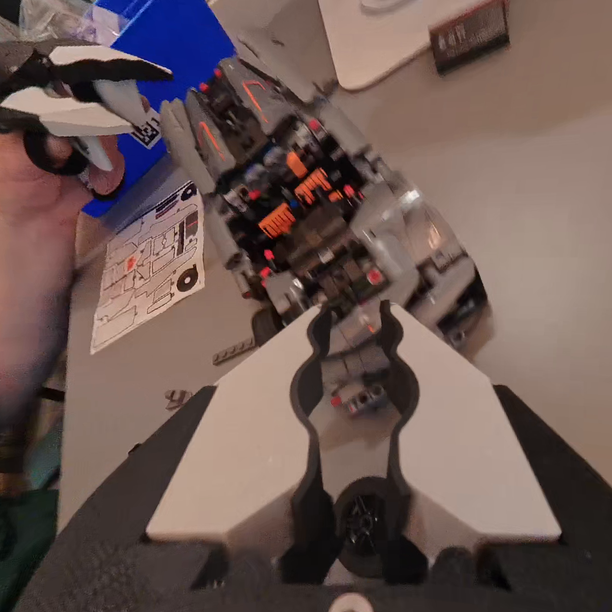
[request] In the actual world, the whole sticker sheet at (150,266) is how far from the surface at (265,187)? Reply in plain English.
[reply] Roughly 20.4 centimeters.
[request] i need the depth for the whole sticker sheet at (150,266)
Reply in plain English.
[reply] Depth: 42.8 centimeters.
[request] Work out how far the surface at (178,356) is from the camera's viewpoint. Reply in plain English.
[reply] It's roughly 33.5 centimeters from the lens.
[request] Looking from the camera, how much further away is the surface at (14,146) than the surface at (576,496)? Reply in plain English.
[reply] 32.6 centimeters behind.
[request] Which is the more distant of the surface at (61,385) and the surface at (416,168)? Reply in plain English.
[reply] The surface at (61,385), it's more distant.
